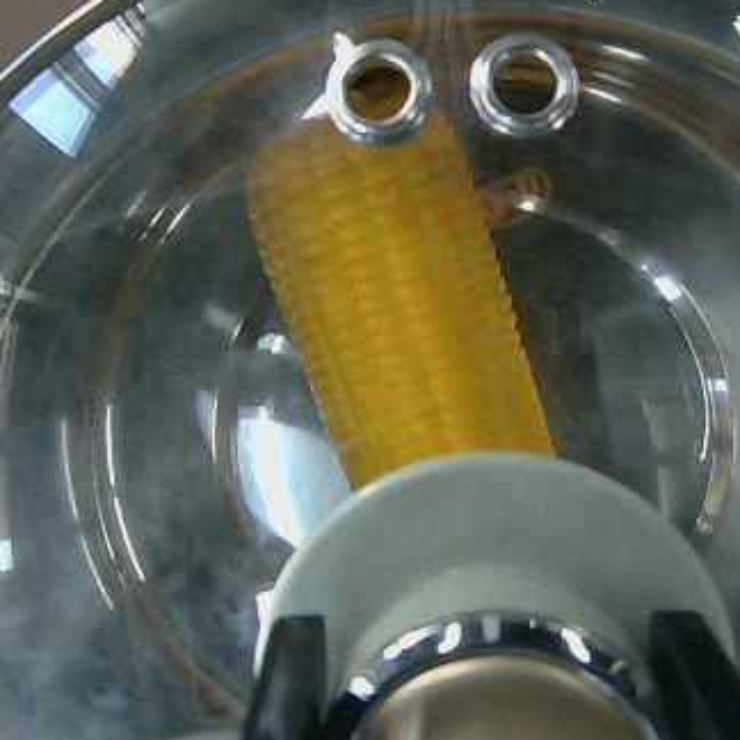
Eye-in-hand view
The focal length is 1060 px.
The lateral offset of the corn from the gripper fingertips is 0.8 in to the left.
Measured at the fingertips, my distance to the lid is 5.3 in.
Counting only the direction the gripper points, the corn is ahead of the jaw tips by 2.4 in.
